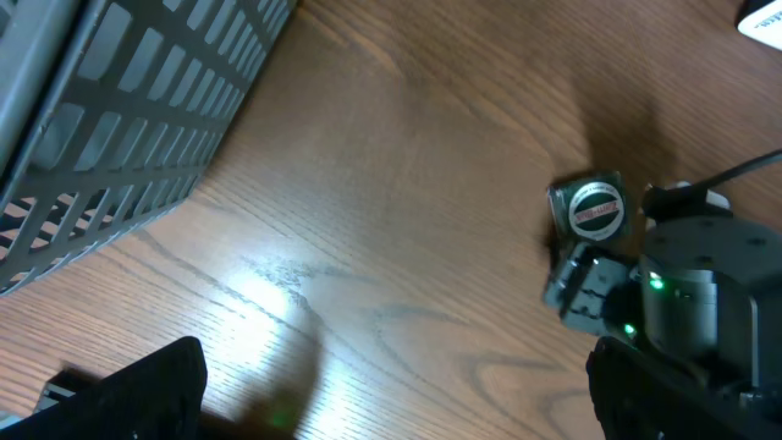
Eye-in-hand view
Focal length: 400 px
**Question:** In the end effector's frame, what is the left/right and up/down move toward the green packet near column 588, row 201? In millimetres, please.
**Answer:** Move the gripper 174 millimetres to the right and 67 millimetres down.

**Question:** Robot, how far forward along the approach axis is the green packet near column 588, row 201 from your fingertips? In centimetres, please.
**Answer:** Around 25 centimetres to go.

